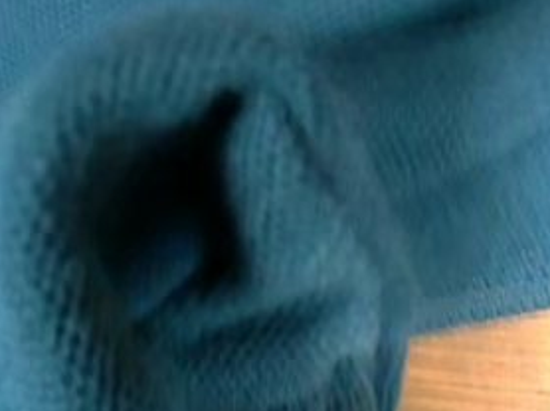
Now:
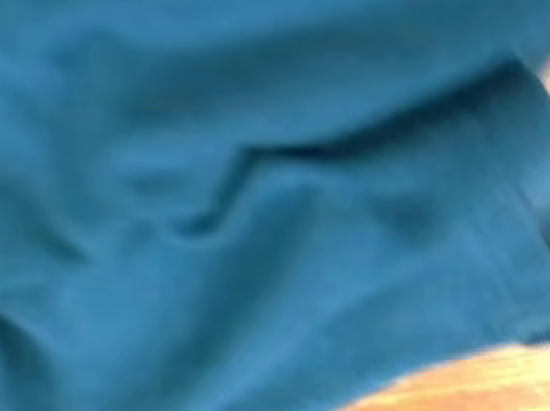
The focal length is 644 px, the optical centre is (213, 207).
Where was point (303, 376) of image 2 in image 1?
out of view
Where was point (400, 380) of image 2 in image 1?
out of view
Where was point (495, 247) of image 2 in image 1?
out of view
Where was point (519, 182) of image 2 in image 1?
out of view
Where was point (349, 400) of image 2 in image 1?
out of view
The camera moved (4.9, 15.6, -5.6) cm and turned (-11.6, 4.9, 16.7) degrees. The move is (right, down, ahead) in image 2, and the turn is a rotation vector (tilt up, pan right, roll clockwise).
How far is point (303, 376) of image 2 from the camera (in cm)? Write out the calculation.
Match in image 1: out of view, so can't triangulate
Estimated depth: about 25.3 cm
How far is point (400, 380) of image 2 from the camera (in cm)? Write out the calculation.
Match in image 1: out of view, so can't triangulate
Estimated depth: about 25.3 cm
